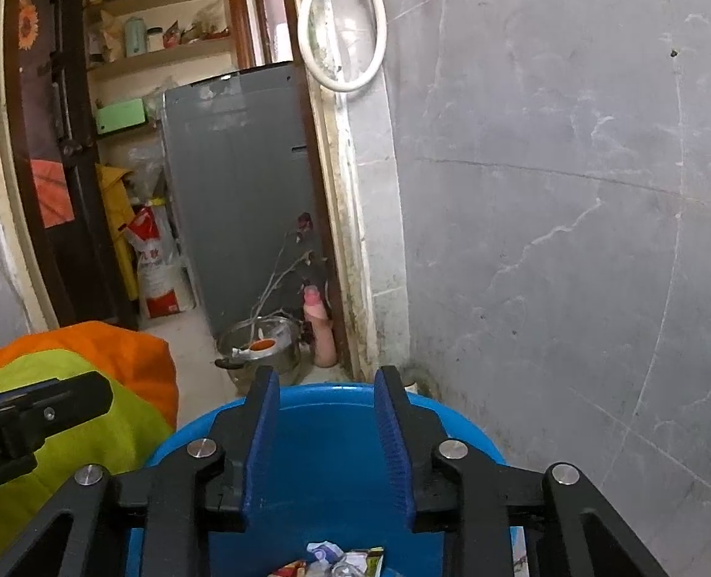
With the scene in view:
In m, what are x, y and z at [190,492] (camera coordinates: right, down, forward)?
(-0.030, 0.039, 0.059)

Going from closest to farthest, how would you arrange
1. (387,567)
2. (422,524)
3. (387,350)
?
(422,524)
(387,567)
(387,350)

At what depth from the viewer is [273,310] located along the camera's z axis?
111.2cm

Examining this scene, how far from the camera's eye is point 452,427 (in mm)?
281

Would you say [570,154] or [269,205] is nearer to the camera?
[570,154]

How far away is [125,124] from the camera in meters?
1.408

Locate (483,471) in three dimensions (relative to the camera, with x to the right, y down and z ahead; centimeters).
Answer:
(2.8, 3.8, 7.0)

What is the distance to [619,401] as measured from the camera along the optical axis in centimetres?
39.2

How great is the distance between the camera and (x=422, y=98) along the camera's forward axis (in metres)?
0.625

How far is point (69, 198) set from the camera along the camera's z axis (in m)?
1.145

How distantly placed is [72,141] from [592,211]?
1.600 metres

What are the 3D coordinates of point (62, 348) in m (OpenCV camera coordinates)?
(-0.241, 0.052, 0.244)

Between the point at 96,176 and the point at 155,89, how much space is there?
66.5 centimetres

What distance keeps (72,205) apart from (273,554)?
4.706ft

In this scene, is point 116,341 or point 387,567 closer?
point 116,341

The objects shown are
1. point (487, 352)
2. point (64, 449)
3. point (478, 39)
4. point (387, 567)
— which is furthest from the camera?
point (487, 352)

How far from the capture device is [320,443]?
0.345 m

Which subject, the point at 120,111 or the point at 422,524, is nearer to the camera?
the point at 422,524

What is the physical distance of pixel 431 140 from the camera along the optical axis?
64.6 centimetres

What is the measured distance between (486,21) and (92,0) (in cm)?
201.1

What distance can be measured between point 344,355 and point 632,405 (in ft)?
2.418

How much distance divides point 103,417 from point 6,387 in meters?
0.085

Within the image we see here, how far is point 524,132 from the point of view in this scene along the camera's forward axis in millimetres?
446
